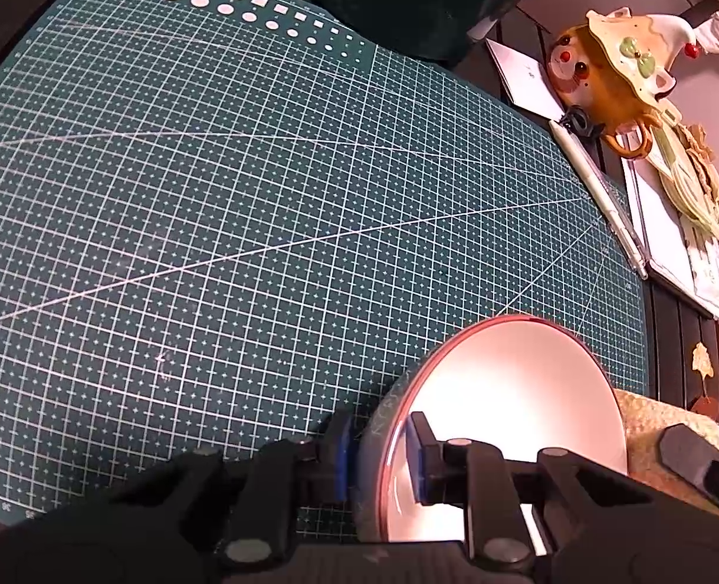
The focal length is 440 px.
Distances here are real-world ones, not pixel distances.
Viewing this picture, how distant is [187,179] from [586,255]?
294 millimetres

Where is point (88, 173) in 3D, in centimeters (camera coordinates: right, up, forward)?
(-13.0, 5.7, 17.9)

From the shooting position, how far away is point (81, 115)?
0.600 ft

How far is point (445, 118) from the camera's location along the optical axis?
296mm

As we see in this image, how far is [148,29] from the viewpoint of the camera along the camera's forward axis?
8.33 inches

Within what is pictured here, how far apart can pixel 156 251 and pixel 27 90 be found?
128 mm

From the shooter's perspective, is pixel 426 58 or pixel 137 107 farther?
pixel 426 58

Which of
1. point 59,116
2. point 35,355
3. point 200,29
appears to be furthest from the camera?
point 200,29

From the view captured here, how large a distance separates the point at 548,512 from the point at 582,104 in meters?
0.40

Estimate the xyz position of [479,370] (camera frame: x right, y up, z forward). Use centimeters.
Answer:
(4.8, -3.1, 17.3)

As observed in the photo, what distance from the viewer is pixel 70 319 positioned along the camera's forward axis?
6.25 inches

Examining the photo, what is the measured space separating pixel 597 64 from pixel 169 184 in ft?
1.22

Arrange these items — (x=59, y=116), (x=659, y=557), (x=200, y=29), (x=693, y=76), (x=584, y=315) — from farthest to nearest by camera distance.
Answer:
(x=693, y=76), (x=584, y=315), (x=200, y=29), (x=59, y=116), (x=659, y=557)

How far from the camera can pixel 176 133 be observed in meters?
0.20

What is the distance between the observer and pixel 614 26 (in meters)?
0.31

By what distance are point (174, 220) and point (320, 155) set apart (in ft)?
0.29

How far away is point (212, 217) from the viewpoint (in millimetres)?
201

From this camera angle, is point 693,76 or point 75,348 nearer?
point 75,348

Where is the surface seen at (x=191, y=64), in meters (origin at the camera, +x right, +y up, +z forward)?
(-0.097, 0.131, 0.219)

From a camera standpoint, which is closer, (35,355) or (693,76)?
(35,355)

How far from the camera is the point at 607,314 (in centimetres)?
31.8

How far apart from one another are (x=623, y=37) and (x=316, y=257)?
35.9cm

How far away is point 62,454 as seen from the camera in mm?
139
